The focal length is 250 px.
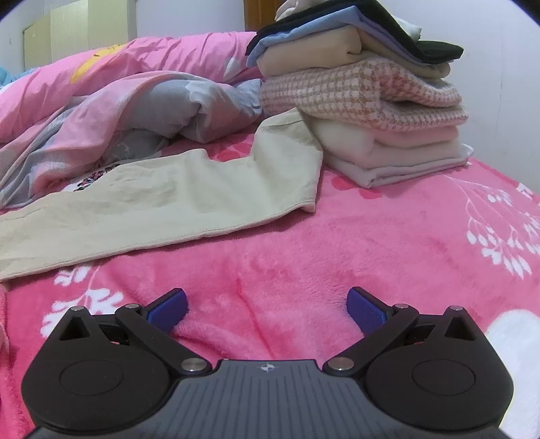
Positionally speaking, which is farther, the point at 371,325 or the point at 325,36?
the point at 325,36

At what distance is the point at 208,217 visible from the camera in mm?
208

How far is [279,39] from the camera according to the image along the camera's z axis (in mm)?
268

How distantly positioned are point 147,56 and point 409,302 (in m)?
0.58

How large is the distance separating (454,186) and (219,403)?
12.96 inches

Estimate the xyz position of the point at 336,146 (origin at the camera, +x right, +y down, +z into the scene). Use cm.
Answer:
(8.4, -10.5, 29.2)

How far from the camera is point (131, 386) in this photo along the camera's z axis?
4.6 cm

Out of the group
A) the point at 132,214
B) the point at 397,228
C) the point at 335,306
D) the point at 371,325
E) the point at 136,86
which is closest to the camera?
the point at 371,325

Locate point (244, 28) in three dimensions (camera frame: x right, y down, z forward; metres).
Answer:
(-0.214, -1.826, 1.715)

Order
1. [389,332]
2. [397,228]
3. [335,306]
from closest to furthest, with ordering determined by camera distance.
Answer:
1. [389,332]
2. [335,306]
3. [397,228]

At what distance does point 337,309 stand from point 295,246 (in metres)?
0.06

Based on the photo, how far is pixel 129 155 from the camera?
1.299 feet

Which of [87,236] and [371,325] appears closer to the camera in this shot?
[371,325]

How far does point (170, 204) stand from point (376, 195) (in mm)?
210

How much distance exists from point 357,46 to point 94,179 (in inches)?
17.00

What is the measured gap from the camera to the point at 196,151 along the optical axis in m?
0.32

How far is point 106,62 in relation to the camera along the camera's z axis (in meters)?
0.34

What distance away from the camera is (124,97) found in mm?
311

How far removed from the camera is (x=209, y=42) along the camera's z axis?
433 mm

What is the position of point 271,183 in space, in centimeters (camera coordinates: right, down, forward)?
(0.4, -5.0, 25.7)

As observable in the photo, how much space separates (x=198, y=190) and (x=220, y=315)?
16.8cm

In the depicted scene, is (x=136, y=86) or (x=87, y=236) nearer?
(x=87, y=236)

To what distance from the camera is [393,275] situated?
0.15 metres
